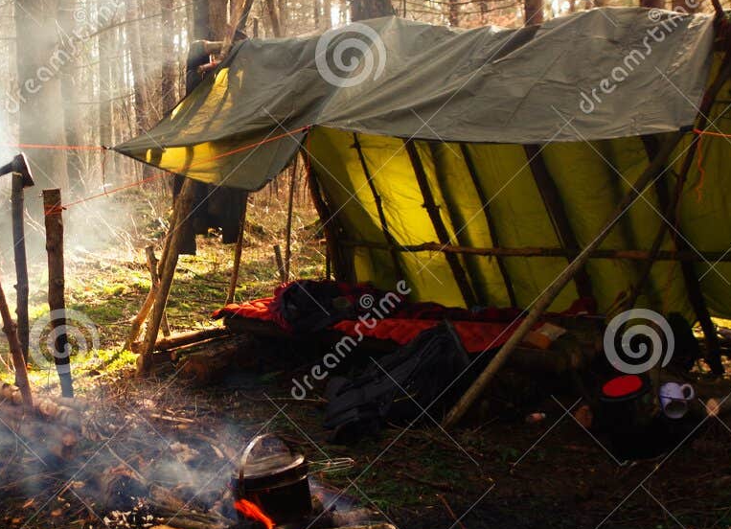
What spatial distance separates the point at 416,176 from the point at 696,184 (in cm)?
235

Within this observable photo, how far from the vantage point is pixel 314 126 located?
5903mm

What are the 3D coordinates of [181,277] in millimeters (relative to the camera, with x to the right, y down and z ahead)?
(-2515, 180, 10973)

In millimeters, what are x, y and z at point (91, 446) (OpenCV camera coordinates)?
(-1765, 1176, 5127)

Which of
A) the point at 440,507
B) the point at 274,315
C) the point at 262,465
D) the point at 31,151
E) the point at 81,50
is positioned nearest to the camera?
the point at 262,465

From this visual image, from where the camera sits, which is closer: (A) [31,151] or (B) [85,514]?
(B) [85,514]

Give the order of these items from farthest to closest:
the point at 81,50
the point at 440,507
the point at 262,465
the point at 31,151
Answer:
the point at 81,50 > the point at 31,151 > the point at 440,507 > the point at 262,465

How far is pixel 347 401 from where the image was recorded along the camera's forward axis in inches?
243

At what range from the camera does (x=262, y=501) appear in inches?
161

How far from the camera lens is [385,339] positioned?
22.7 feet

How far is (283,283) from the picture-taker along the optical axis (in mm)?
8717

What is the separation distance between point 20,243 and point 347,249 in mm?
4125

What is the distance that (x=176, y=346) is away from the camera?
7.54 m

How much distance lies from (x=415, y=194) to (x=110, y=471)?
443cm

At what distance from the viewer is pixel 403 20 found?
6.84m

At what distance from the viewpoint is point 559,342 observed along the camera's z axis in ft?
20.5

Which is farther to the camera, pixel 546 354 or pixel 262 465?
pixel 546 354

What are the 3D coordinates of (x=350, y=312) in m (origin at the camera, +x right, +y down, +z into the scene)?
(-0.17, 0.43, 7.51)

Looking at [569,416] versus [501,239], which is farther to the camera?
[501,239]

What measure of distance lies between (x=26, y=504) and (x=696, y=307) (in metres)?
5.41

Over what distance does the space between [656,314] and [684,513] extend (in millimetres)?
2202

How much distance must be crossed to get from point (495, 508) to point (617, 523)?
2.09 ft

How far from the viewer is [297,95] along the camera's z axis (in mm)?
6422
